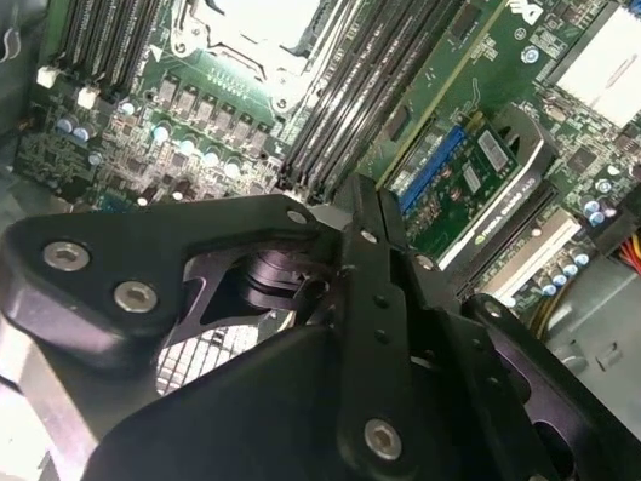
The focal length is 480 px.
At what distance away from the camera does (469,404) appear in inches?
3.12

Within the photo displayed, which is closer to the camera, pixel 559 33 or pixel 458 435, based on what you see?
pixel 458 435

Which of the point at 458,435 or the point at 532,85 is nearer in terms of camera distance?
the point at 458,435

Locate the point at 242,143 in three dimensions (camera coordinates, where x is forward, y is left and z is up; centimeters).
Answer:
(26.1, 4.2, 5.3)

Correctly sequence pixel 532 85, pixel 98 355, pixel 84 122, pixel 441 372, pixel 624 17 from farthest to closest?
pixel 84 122
pixel 532 85
pixel 624 17
pixel 441 372
pixel 98 355

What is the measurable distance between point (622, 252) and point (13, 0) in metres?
0.323

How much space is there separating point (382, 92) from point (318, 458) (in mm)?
205

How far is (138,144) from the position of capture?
26.6cm

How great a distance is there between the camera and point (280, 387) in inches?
2.91

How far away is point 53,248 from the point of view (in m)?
0.073

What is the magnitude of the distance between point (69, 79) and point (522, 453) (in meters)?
0.248

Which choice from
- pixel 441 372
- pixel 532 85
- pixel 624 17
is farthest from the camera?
pixel 532 85

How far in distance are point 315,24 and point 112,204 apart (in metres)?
0.161

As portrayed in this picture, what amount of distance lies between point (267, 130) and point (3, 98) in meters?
0.128

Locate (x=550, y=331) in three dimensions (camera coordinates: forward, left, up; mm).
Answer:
(298, -145, -57)

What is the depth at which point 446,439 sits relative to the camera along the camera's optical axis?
0.078 meters

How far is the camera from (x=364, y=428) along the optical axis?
65 millimetres

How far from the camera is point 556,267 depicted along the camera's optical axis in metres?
0.289

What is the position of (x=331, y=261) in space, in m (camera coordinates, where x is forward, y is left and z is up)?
(0.123, -0.003, -0.005)

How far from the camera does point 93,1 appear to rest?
224 mm

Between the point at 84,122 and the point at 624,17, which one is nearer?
the point at 624,17

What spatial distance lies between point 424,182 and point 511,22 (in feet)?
0.285

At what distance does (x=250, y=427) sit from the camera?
0.066 m
